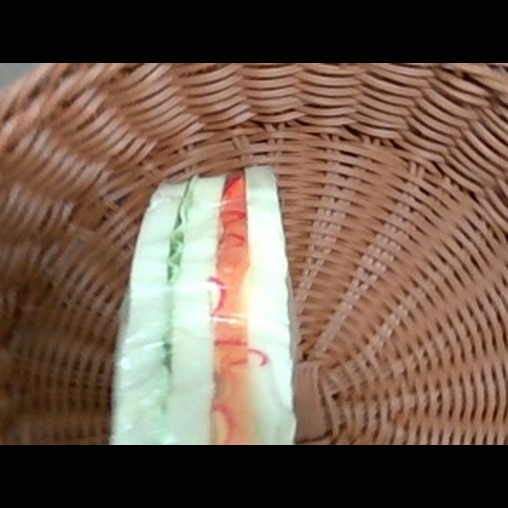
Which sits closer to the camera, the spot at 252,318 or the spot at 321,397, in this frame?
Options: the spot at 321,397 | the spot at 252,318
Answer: the spot at 252,318
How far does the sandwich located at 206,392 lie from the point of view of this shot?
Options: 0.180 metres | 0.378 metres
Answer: 0.180 metres
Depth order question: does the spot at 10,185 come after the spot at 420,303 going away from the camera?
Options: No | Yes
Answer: No
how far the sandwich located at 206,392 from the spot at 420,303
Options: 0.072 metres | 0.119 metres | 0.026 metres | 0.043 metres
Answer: 0.119 metres
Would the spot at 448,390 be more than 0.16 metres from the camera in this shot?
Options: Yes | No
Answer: Yes
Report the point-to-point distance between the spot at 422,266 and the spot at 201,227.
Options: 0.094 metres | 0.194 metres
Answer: 0.094 metres
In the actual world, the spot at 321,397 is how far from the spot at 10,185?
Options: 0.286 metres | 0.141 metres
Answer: 0.141 metres
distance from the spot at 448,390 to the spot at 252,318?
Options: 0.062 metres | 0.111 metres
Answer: 0.111 metres
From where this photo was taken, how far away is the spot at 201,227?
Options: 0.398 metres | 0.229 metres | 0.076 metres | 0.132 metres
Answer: 0.229 metres
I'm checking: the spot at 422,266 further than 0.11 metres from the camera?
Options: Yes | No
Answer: Yes
